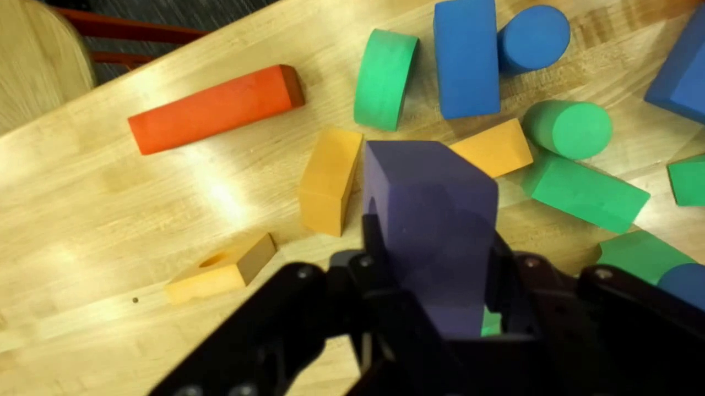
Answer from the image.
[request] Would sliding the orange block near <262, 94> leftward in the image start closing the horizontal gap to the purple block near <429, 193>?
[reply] No
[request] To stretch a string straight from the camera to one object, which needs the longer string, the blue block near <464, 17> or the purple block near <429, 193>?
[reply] The blue block
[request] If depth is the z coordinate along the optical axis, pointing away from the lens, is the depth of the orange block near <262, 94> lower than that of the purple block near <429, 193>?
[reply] No
